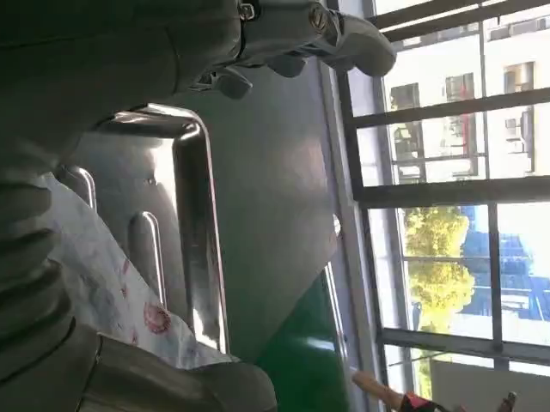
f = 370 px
> How far does the ribbed tray @ x=198, y=223 lie from the point of view of this shot?
About 24.1 centimetres.
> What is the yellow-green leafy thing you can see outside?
A tree
> Looking at this photo, what's the depth of the surface at x=202, y=136?
Depth: 24.5 centimetres.
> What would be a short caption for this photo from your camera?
Robot hand near a metal tray and window
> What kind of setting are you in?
You are indoors, beside a large window with dark frames.
> Tell me the distance from the viewpoint to the surface at x=149, y=194.
I'd estimate 21.7 centimetres.
